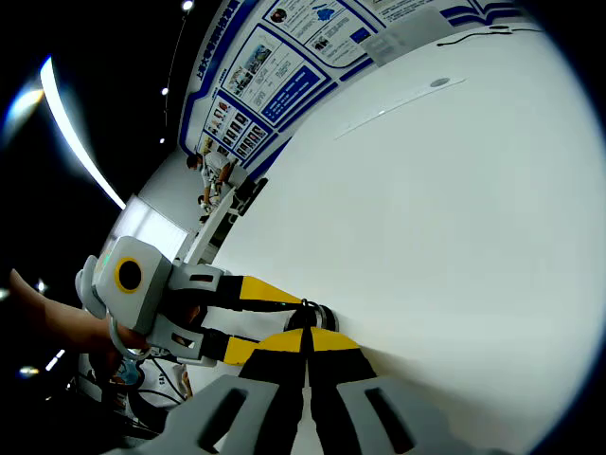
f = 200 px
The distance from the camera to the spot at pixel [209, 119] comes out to 2747 mm.
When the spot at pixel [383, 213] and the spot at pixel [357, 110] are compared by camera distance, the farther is the spot at pixel [357, 110].
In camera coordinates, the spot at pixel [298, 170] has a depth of 451 mm.
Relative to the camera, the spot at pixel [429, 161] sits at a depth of 156 mm.
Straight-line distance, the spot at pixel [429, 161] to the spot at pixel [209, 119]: 3673 mm.
